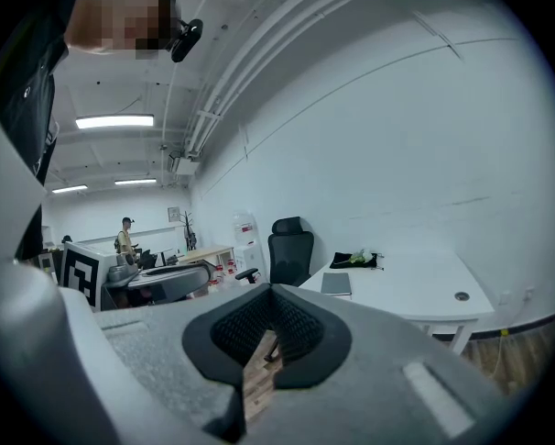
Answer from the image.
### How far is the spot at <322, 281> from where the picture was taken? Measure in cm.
78.8 cm.

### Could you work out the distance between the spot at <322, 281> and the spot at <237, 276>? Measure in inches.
29.2 in.

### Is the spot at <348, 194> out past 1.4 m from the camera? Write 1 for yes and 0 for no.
0

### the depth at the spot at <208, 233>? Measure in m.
3.568 m.

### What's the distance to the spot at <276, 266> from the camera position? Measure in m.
1.434 m.

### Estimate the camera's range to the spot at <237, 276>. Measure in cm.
116.6 cm.

